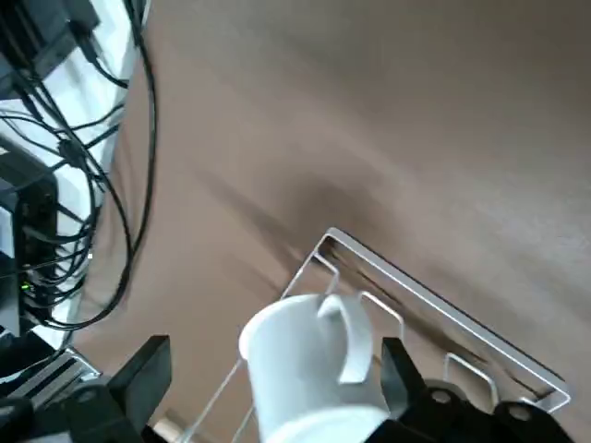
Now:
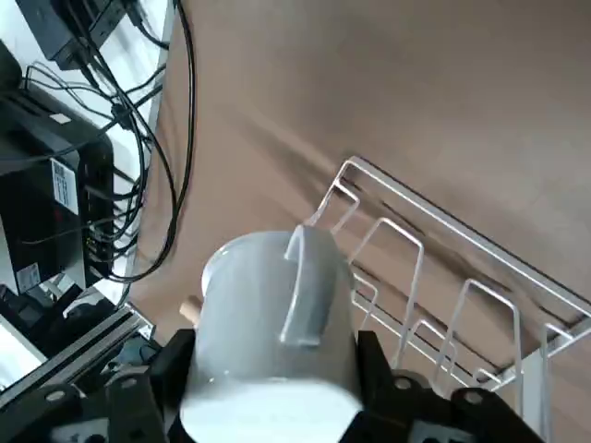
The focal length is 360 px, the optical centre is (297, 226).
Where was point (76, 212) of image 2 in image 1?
[11, 255]
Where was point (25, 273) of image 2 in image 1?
out of view
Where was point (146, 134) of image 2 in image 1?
[97, 172]
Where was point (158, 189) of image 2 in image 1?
[110, 232]
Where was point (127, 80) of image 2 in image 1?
[78, 115]
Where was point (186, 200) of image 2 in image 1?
[142, 247]
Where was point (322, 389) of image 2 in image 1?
moved
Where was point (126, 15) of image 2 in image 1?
[78, 48]
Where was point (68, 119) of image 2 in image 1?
[5, 151]
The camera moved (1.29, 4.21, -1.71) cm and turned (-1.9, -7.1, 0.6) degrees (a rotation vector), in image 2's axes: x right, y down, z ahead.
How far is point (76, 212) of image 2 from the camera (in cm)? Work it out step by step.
Same point in image 1: (11, 255)
Lens distortion: small
Corrected for the turn = (11, 255) rotated by (1.9, 7.1, -0.6) degrees = (78, 244)
Shift in y = 244 - 212 = 32 px
Pixels from centre = 244 - 226 = 18 px
Depth = (focal length × move down - pixels from centre × move ahead) / shift = (360 × 4.21 - 18 × (-1.71)) / 32 = (1515.6 - (-30.78)) / 32 = 1546.38 / 32 = 48.3 cm
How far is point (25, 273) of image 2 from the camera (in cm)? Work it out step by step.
Same point in image 1: out of view, so can't triangulate
Depth by eye ≈ 52.9 cm
